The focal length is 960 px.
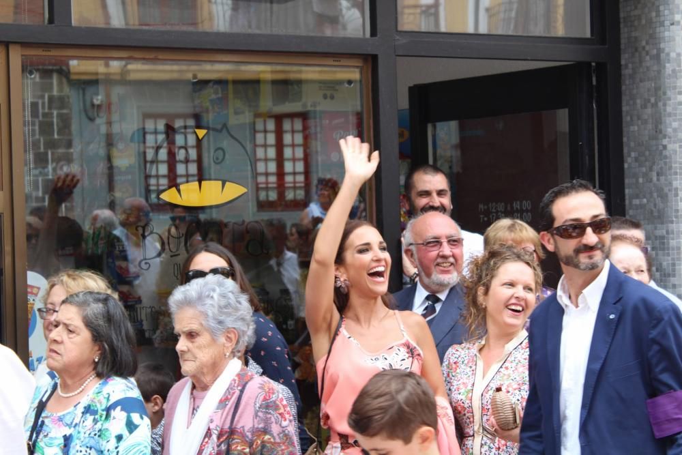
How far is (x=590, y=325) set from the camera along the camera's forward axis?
3.37 meters

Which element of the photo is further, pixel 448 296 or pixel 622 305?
pixel 448 296

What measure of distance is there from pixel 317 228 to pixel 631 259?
218 cm

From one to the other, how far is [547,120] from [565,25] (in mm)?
759

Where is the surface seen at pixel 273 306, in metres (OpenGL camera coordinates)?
(-0.43, -0.50, -6.11)

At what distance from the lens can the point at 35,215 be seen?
5.08 metres

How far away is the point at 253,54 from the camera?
17.6ft

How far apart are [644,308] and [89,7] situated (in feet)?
10.4

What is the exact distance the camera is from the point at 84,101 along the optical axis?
5.45m

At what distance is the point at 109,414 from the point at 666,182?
406 cm

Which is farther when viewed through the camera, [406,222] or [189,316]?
[406,222]

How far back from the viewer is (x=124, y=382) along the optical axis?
3.55 meters

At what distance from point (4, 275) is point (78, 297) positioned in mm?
1202

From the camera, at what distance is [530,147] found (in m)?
6.90

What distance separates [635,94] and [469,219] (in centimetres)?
174

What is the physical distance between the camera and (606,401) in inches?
127

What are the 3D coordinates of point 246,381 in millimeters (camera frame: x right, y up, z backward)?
(-352, -574, -3576)

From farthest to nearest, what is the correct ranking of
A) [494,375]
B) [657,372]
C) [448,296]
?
[448,296] > [494,375] > [657,372]

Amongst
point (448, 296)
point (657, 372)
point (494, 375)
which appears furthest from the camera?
point (448, 296)

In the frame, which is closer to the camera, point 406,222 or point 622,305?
point 622,305

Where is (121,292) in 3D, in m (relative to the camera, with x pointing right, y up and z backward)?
(-1.29, -0.38, -5.64)

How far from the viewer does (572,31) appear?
243 inches

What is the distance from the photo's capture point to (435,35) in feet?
18.7
